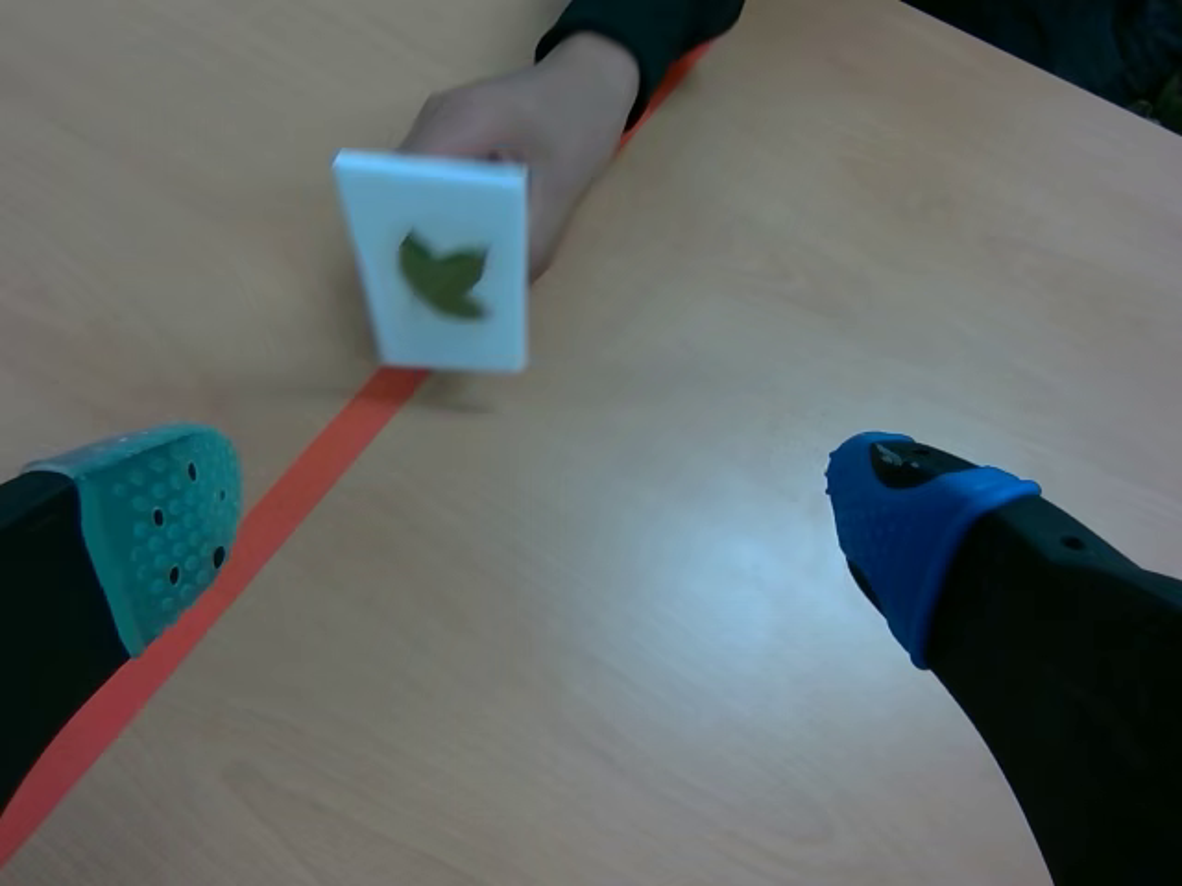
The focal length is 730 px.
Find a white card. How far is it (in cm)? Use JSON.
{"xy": [436, 226], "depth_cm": 25.5}
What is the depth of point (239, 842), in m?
0.250
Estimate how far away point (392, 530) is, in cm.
30.4
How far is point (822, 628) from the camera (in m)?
0.310
